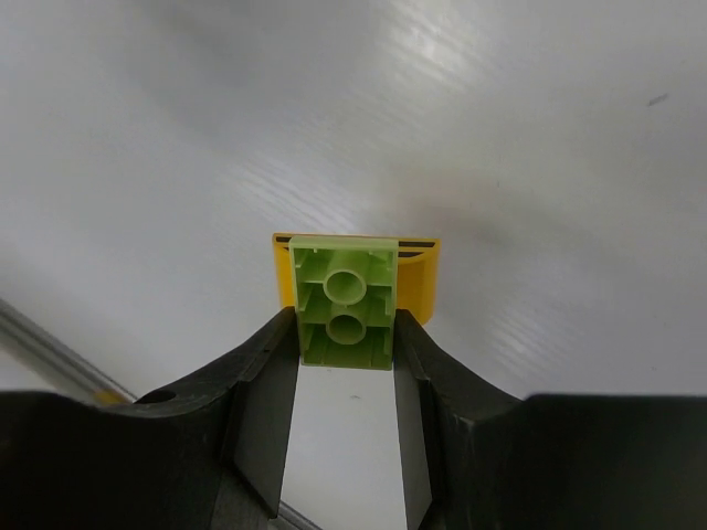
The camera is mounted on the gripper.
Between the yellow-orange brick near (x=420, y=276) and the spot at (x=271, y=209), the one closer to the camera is the yellow-orange brick near (x=420, y=276).
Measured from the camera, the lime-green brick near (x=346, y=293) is 13.3 cm away.
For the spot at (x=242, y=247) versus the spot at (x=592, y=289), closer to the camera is the spot at (x=592, y=289).
